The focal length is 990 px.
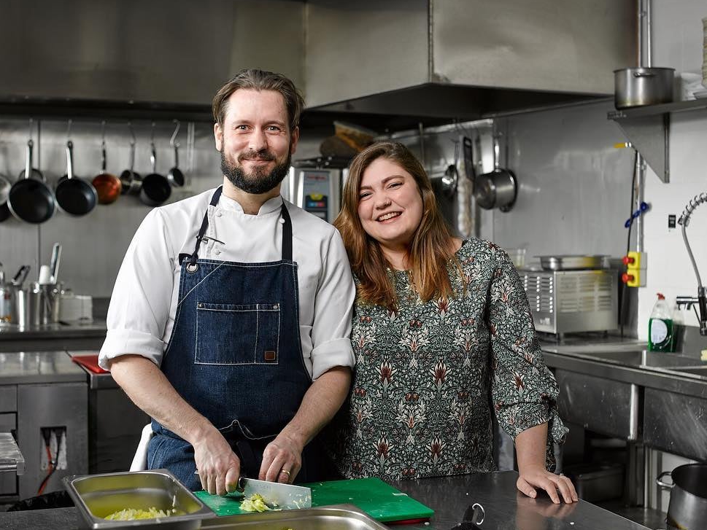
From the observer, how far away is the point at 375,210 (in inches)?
95.8

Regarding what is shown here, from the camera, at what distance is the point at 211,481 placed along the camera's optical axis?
1.93 meters

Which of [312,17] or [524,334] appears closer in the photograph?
[524,334]

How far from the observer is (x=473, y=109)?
224 inches

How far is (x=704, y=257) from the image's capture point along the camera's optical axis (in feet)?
14.0

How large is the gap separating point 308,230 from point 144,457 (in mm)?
671

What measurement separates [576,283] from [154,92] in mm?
2637

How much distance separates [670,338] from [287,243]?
2.48 meters

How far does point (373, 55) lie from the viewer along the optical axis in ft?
16.8

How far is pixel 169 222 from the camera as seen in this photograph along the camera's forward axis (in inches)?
91.9

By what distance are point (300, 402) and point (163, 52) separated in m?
3.83

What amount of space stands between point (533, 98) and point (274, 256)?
3.07m

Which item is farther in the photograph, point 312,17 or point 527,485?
point 312,17

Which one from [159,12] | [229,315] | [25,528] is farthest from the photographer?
[159,12]

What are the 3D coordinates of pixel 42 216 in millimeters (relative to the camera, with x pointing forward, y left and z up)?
(6020, 1892, 293)

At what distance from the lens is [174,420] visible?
2.11m

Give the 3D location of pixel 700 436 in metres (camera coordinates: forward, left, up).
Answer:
(3.46, -1.20, -0.59)

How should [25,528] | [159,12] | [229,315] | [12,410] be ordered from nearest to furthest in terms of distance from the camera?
[25,528] < [229,315] < [12,410] < [159,12]

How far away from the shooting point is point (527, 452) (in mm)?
2246

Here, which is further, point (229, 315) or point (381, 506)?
point (229, 315)

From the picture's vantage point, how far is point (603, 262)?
4770mm

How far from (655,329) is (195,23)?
3.14 m

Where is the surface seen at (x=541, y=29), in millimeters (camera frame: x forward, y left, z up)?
(4768, -897, 1128)
